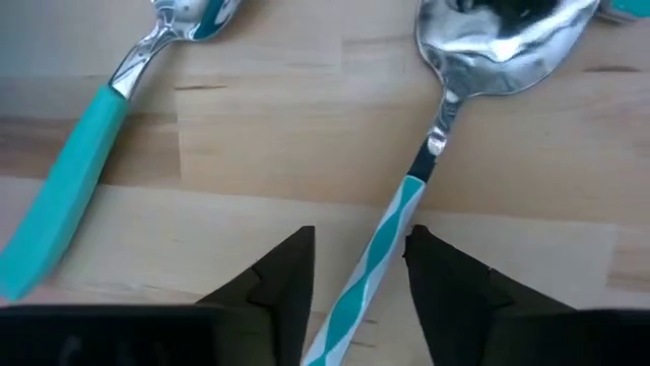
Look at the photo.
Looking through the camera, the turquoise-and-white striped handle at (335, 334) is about 104 millimeters away.
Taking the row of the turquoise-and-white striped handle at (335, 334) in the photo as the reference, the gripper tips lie above it.
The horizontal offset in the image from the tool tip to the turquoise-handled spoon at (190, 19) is 55 millimeters left.
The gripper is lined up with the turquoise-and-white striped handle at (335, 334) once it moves 7 millimeters left and 25 millimeters down.
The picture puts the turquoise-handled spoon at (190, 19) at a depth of 106 millimeters.
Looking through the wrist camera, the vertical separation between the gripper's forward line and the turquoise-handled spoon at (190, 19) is 69 millimeters up.
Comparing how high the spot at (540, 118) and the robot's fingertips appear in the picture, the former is higher.
